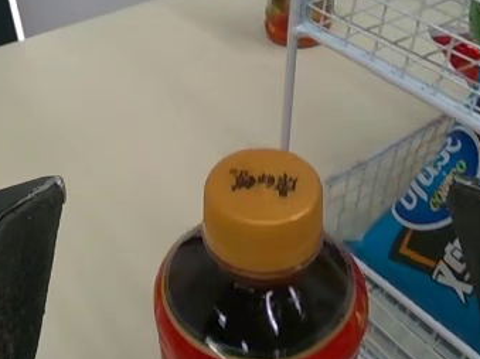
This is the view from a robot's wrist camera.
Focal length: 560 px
I'm about to grab the gold cap. How wide is it?
A. 5.5 centimeters
B. 0.8 centimeters
C. 1.5 centimeters
D. 2.9 centimeters

D. 2.9 centimeters

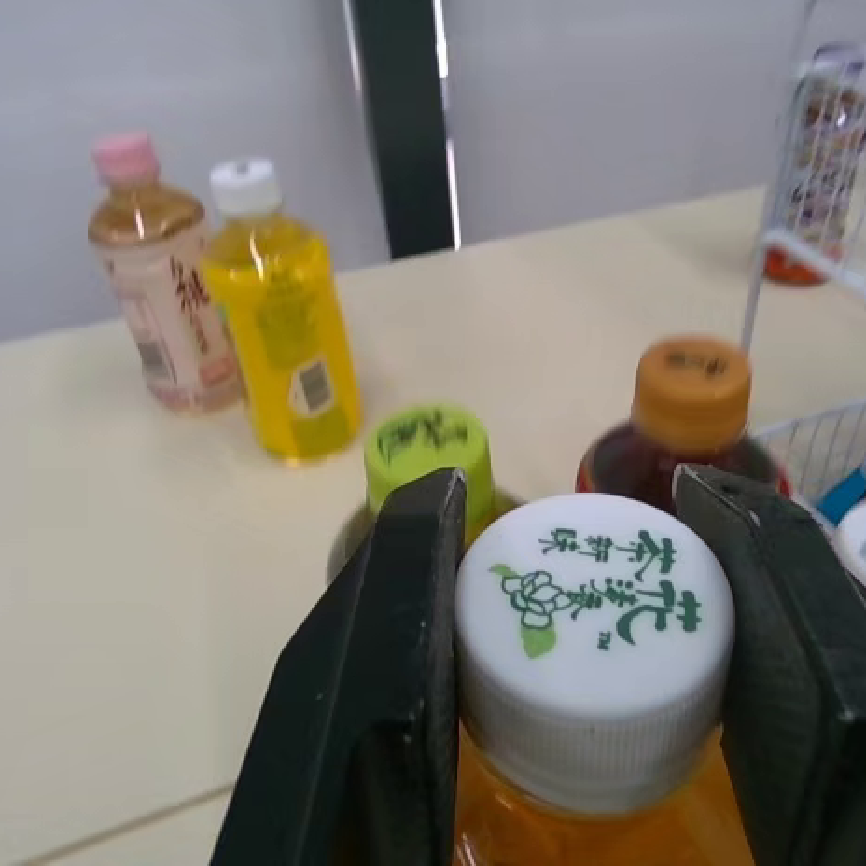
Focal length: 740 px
I'm about to grab the white cap @ (x=594, y=605). How wide is it?
A. 2.7 centimeters
B. 15.2 centimeters
C. 4.8 centimeters
D. 8.5 centimeters

A. 2.7 centimeters

